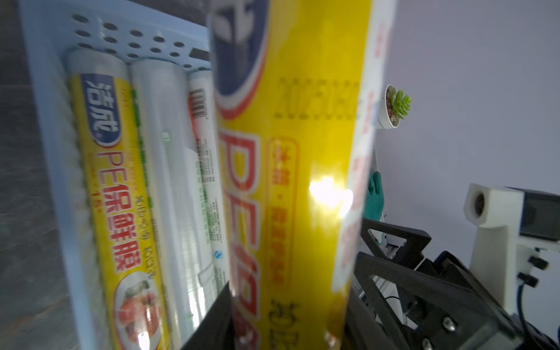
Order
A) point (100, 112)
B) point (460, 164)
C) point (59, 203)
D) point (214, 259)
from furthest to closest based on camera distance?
point (460, 164)
point (214, 259)
point (100, 112)
point (59, 203)

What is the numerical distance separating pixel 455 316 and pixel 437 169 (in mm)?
543

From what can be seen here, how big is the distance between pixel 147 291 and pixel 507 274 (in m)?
0.276

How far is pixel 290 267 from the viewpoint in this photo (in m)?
0.049

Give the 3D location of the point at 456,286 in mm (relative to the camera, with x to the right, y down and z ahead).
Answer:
(109, 67, 122)

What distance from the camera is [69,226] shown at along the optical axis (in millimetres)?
112

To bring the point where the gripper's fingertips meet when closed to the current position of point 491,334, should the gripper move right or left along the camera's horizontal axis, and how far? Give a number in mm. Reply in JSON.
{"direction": "right", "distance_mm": 119}

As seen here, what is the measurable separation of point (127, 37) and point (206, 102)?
73mm

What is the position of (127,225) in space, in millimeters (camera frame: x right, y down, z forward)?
(-126, 40, 160)

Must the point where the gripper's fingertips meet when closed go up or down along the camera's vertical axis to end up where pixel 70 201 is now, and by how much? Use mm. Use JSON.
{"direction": "up", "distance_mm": 35}

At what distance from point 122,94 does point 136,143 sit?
3.9 centimetres

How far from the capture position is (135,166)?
16.8 centimetres

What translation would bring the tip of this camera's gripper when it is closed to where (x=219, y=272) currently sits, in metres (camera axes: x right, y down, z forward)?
(-0.066, 0.049, 0.114)

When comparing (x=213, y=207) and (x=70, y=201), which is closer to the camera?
(x=70, y=201)

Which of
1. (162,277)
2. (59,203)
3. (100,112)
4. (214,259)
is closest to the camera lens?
(59,203)

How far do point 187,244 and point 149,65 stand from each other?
0.156 m

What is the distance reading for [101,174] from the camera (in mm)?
153

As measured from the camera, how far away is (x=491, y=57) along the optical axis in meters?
0.455

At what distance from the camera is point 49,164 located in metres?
0.108

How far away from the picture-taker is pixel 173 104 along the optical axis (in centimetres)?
18.2

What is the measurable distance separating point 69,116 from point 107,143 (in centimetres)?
2.6

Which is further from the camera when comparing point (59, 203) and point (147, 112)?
point (147, 112)

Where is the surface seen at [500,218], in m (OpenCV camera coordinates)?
(0.155, 0.030, 0.139)

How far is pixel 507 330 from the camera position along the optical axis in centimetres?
11.3

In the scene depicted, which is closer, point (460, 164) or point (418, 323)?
point (418, 323)

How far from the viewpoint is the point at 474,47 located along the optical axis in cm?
47.1

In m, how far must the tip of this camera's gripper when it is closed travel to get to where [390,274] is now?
0.083
